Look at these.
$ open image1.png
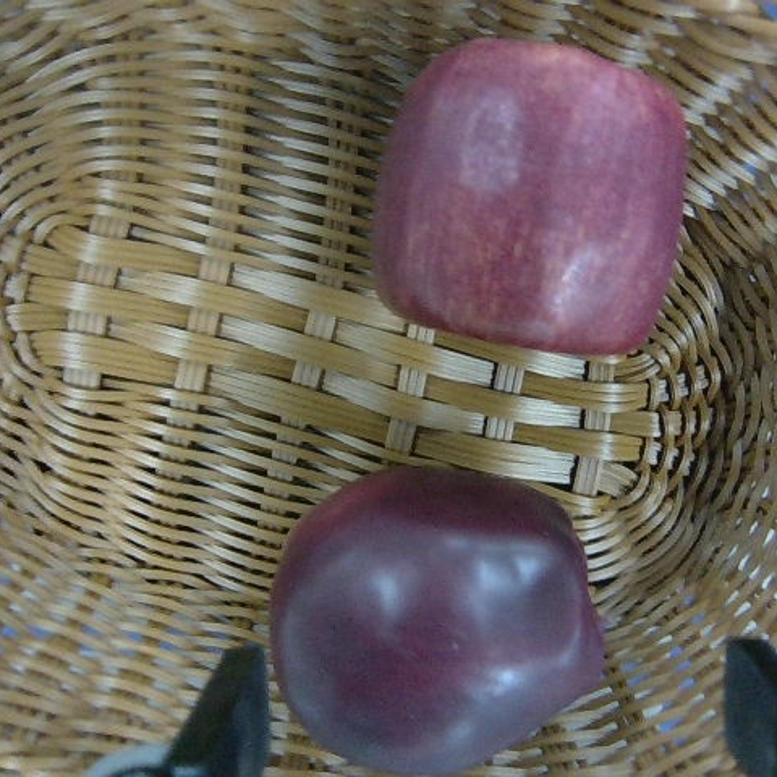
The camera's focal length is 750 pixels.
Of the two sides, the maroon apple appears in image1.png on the right.
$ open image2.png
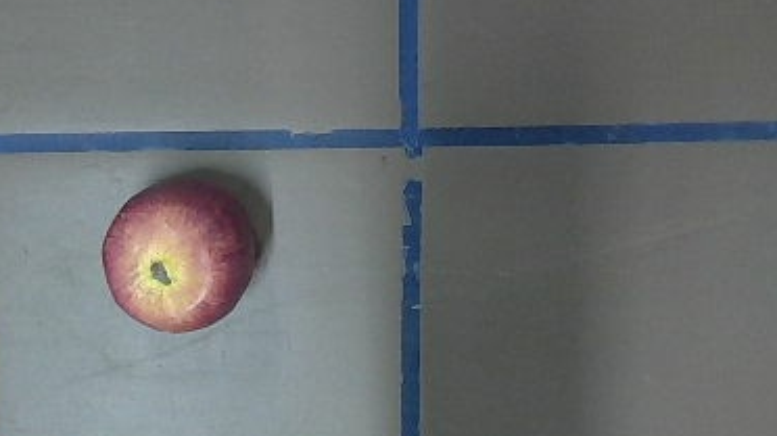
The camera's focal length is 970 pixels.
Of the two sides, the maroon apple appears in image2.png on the left.
